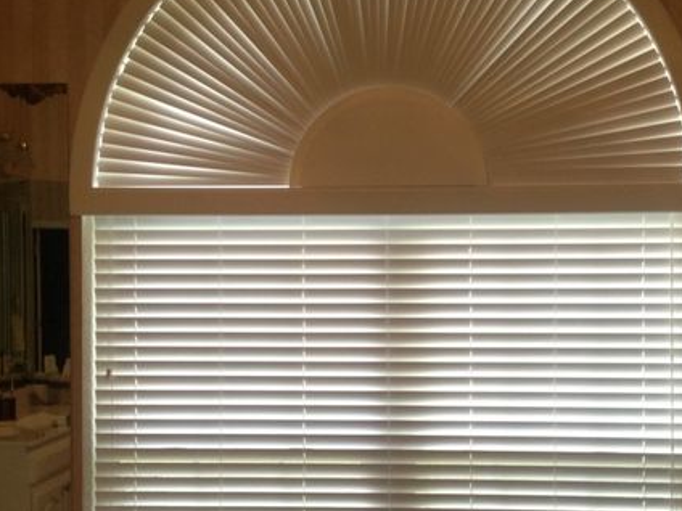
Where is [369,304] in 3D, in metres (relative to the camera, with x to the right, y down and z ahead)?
(0.07, 0.13, 2.36)

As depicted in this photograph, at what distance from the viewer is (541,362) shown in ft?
7.55

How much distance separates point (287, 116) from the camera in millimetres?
2352

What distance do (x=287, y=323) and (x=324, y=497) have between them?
0.47 metres

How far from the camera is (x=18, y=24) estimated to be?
242 centimetres

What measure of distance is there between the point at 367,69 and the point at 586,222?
69 centimetres

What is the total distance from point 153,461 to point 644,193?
146 centimetres

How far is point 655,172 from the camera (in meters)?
2.25

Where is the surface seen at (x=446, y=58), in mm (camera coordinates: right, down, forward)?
(272, -505, 2315)

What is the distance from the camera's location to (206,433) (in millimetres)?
2392

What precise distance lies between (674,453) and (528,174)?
0.82 metres

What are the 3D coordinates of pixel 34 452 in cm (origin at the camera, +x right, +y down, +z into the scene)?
(-80, 52, 236)

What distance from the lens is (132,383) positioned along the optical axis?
2414mm

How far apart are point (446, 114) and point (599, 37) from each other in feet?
1.43

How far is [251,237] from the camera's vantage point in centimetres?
240

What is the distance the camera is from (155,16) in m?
2.40

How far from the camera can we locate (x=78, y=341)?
2.37m

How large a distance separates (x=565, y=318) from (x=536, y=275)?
135mm
